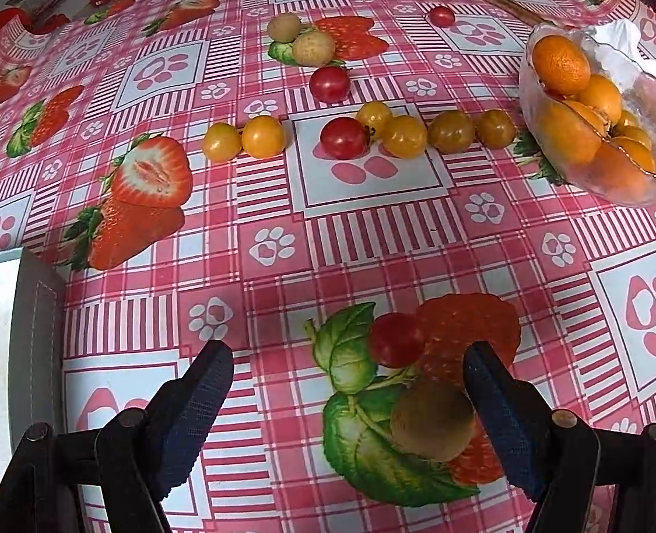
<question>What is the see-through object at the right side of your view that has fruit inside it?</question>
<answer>A clear bowl.</answer>
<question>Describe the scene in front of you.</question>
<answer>A table is covered with a pink and white patterned cloth printed with strawberries and paw prints. Small red, yellow and brownish round fruits are scattered across it, and a clear bowl of orange fruit sits on the right. Two dark gripper fingers reach in from the bottom.</answer>
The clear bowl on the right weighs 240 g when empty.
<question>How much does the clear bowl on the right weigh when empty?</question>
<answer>It weighs 240 g when empty.</answer>
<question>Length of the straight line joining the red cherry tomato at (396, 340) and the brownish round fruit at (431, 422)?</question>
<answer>3.0 cm.</answer>
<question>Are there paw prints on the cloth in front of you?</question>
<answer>Yes, there are.</answer>
